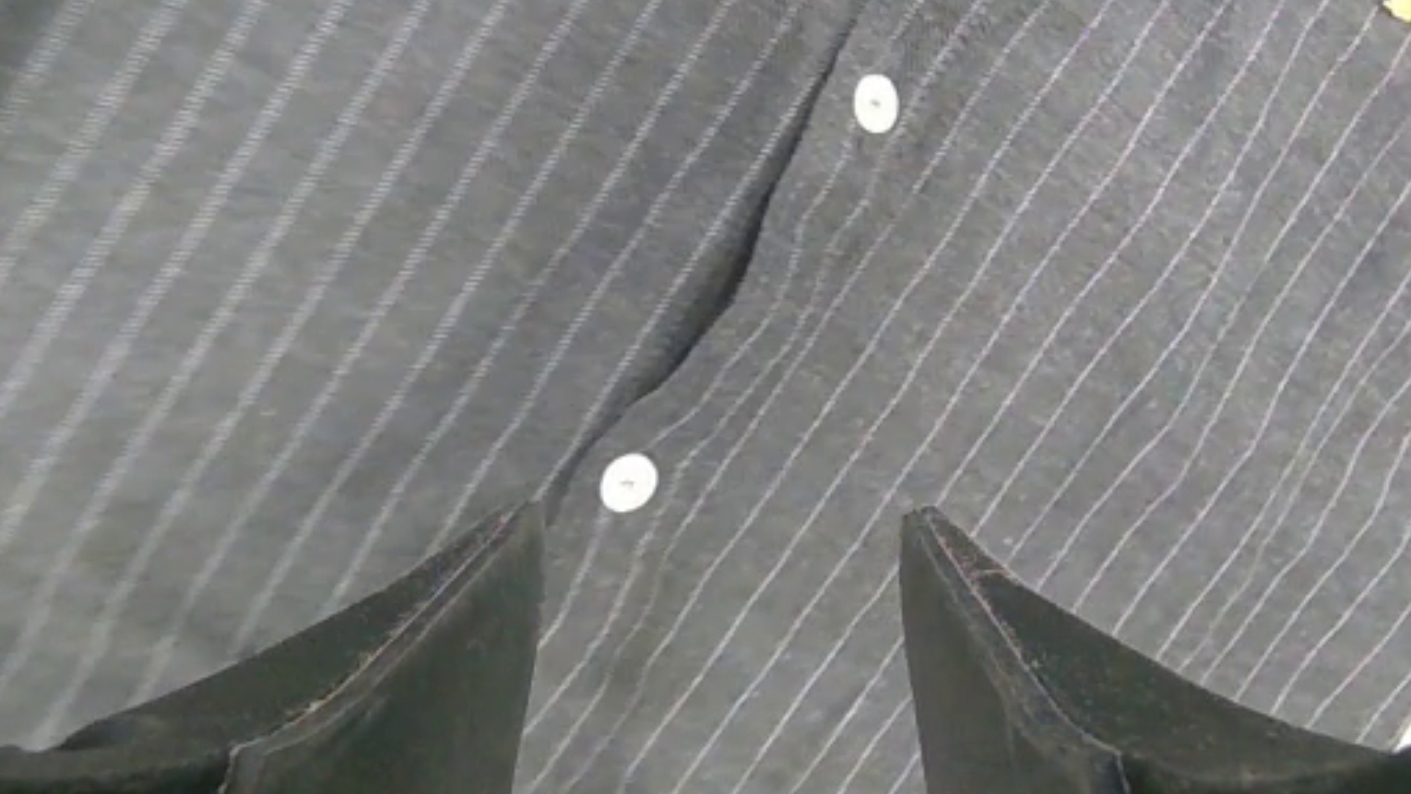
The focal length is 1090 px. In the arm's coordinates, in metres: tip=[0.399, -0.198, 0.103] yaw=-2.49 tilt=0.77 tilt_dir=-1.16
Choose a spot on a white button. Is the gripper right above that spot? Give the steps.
White button: at (632, 482)
Spot straight below the gripper: (650, 440)
Gap right in the image ≈ -0.004 m
Gap up in the image ≈ -0.008 m
Image right, in the arm's axes = (cos(yaw), sin(yaw)) = (cos(-2.49), sin(-2.49)) = (-0.795, -0.606)
Image up, in the arm's axes = (-sin(yaw), cos(yaw)) = (0.606, -0.795)
Move = gap right · image right + gap up · image up = -0.004 · (-0.795, -0.606) + (-0.008) · (0.606, -0.795) = (-0.002, 0.009) m
Target = tip + move = (0.399, -0.198) + (-0.002, 0.009) = (0.397, -0.189) m
Length of the move = √((-0.002)² + 0.009²) = 0.009 m
Lined up (within 0.02 m)? 0.009 < 0.02, so yes
